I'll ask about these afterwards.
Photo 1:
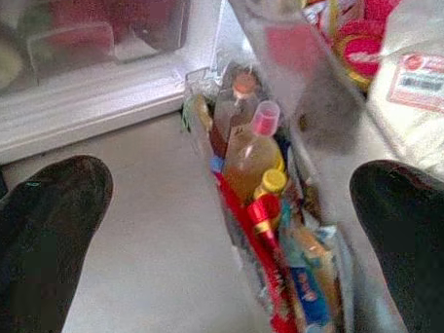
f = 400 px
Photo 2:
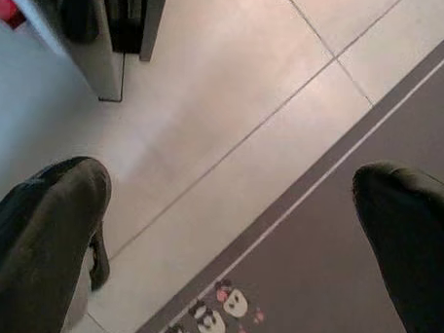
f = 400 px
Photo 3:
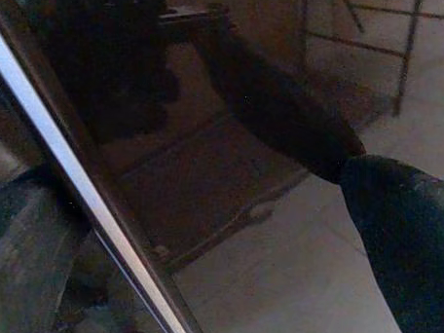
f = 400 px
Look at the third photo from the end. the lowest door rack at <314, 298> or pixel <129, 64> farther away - pixel <129, 64>
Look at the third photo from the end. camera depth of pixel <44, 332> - 6.9 cm
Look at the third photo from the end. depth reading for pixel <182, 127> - 87.0 cm
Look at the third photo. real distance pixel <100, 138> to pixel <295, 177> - 6.2 cm
